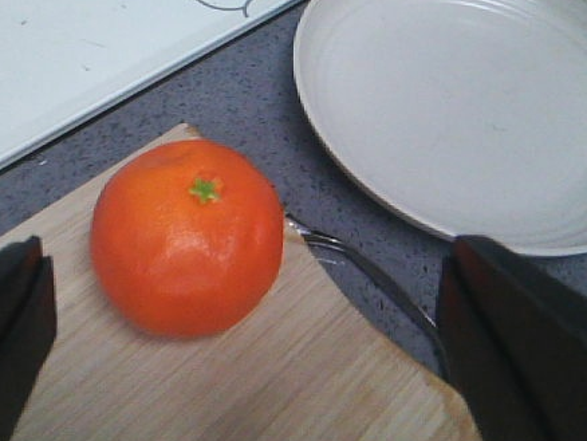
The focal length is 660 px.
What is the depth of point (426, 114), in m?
0.348
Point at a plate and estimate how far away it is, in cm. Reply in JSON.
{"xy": [475, 90], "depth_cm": 36.3}
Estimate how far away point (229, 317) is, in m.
0.231
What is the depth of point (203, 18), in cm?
37.0
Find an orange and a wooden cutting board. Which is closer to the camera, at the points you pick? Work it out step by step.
Orange: pixel (185, 244), depth ≈ 22.0 cm
Wooden cutting board: pixel (302, 392), depth ≈ 24.4 cm
Depths: 22.0 < 24.4
Closer: orange
